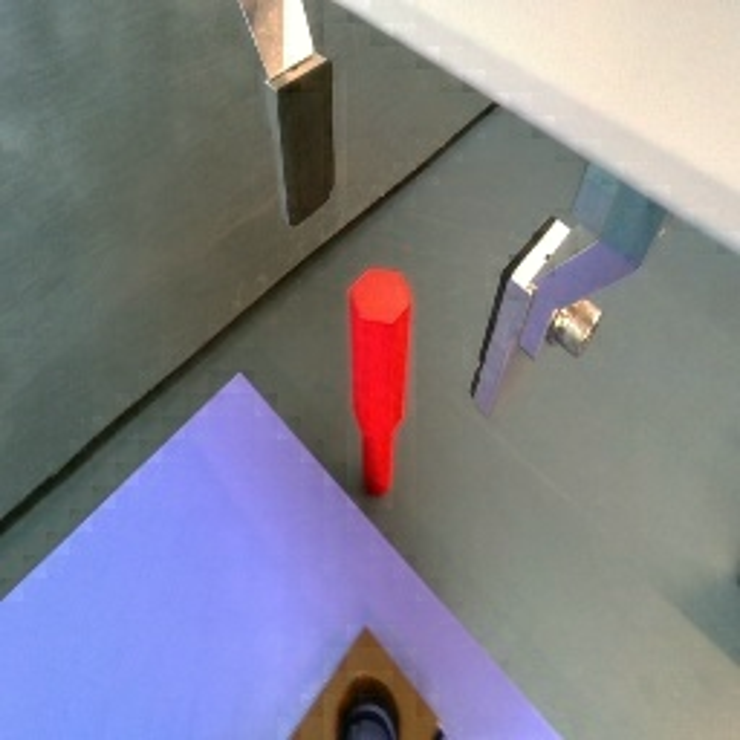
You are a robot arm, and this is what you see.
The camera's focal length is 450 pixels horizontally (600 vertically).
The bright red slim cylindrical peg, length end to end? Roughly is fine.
roughly 10 cm

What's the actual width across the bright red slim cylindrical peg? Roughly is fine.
roughly 2 cm

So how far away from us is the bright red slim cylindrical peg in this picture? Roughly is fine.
roughly 16 cm

